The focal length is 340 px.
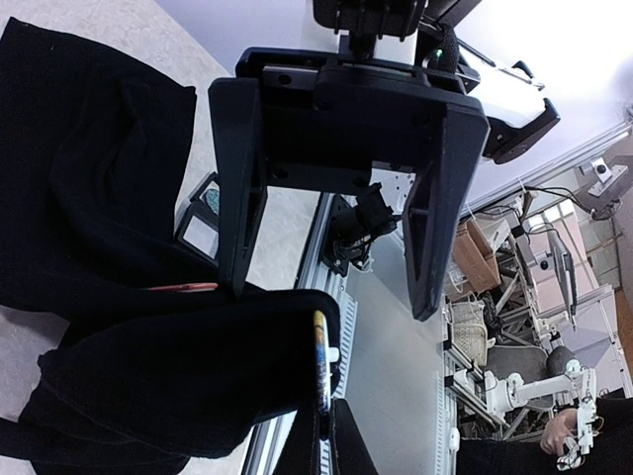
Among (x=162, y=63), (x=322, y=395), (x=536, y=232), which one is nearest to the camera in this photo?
(x=322, y=395)

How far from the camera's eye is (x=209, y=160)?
50.0cm

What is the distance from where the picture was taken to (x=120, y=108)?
15.07 inches

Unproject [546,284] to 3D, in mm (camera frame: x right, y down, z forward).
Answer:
(2647, 574, 3330)

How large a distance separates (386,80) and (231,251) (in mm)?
92

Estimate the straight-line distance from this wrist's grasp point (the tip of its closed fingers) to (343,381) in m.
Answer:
0.464

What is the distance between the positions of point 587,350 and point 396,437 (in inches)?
145.16

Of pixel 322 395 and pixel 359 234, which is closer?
pixel 322 395

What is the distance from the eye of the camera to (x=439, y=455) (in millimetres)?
629

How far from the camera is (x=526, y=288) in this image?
10.900ft

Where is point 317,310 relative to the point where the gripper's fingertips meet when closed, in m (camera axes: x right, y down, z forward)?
(0.001, -0.030, 0.011)

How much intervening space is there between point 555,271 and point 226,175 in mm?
968

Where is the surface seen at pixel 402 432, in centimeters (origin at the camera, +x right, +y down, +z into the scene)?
(16.5, 37.7, 57.1)

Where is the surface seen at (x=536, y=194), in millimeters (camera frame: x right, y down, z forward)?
(556, -100, 745)

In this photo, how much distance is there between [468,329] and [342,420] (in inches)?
50.04

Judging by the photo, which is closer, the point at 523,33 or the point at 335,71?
the point at 335,71

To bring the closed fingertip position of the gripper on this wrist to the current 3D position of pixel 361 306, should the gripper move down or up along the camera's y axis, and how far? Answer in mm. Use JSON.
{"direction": "down", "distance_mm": 84}

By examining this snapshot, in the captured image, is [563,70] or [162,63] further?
[563,70]

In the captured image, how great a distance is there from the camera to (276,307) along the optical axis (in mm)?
107

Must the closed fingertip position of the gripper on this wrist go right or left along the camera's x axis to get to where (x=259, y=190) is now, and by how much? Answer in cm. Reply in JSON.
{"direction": "left", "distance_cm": 2.3}

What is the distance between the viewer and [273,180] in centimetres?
17.4

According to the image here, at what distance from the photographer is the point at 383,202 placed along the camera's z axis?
61.1 cm

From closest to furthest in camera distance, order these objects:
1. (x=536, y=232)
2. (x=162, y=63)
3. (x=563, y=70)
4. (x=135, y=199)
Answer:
(x=135, y=199) → (x=162, y=63) → (x=563, y=70) → (x=536, y=232)

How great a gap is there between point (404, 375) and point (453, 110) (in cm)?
64.6

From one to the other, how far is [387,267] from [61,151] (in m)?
0.683

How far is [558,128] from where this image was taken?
2.071 feet

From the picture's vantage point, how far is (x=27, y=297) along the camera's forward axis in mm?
223
